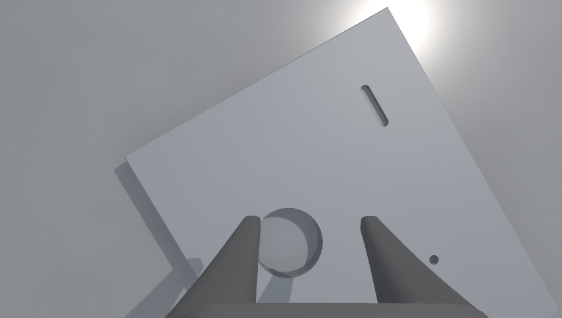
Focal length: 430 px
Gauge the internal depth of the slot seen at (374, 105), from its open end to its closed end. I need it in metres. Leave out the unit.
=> 0.003
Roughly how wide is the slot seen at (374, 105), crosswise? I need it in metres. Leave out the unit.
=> 0.005
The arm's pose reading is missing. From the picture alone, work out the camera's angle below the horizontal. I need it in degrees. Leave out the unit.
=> 84
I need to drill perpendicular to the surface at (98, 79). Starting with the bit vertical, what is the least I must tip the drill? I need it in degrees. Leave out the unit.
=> 0
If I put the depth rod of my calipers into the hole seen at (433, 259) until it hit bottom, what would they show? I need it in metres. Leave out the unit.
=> 0.005
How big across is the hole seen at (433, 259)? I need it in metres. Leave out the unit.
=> 0.005
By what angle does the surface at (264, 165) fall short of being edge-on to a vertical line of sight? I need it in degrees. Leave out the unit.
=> 90
